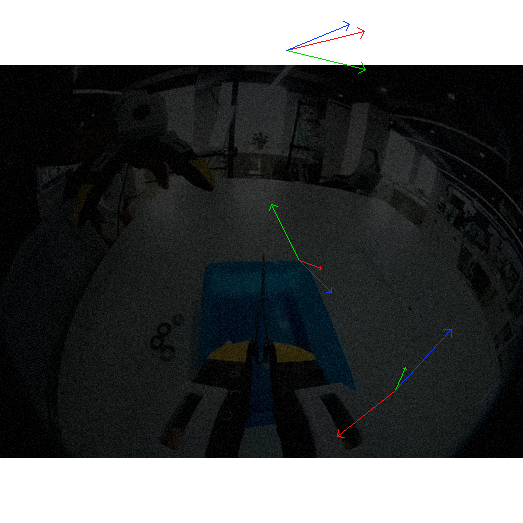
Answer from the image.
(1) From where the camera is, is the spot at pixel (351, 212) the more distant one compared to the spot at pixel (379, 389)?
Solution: yes
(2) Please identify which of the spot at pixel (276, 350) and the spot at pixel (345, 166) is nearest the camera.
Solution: the spot at pixel (276, 350)
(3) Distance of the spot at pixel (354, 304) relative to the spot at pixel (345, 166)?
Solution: 444.7 centimetres
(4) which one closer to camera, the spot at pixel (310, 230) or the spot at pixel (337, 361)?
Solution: the spot at pixel (337, 361)
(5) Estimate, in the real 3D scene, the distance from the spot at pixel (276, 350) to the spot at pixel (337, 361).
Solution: 6.8 centimetres
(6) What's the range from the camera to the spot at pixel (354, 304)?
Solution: 23.5 centimetres
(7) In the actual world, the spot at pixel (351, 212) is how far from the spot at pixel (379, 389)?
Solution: 54.1 centimetres
